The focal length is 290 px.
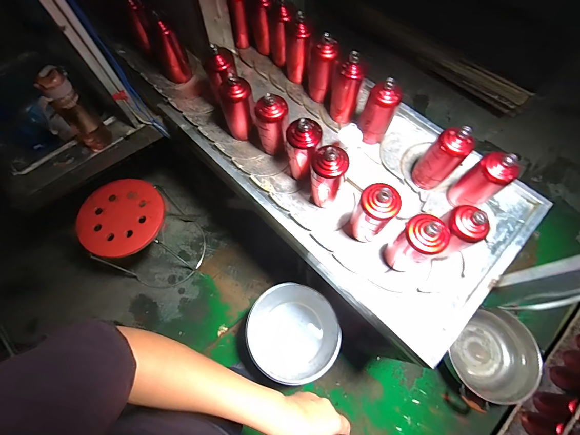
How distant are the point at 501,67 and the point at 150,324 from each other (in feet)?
8.316

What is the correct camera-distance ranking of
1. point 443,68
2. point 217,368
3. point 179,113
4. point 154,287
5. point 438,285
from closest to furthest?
point 217,368, point 438,285, point 179,113, point 154,287, point 443,68

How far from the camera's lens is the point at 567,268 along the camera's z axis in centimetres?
51.5

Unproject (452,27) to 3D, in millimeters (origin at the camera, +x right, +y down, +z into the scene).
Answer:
(1057, -1235, 1904)

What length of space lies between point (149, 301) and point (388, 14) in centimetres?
225.6

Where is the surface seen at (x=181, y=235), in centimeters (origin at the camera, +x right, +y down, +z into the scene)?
(-56.2, 9.2, 152.0)

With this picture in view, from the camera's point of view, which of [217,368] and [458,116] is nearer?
[217,368]

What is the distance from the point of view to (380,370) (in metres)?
1.265

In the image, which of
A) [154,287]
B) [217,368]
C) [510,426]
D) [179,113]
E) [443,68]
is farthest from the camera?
[443,68]

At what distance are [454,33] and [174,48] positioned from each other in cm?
189.3

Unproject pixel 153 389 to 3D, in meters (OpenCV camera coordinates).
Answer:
(-0.144, 0.182, 0.310)

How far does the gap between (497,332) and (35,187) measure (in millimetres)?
1739

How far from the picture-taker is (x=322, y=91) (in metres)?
0.889

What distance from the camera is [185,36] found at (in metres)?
0.859

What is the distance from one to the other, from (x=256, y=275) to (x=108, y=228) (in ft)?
2.096

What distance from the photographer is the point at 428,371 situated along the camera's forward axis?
1.245 metres

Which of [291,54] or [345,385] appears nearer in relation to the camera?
[291,54]

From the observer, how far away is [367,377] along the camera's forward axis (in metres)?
1.255

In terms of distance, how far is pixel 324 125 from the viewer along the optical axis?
2.863ft

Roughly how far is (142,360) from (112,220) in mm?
917

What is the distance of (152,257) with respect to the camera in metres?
1.499

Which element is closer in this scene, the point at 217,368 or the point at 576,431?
the point at 217,368

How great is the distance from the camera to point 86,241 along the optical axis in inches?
40.93
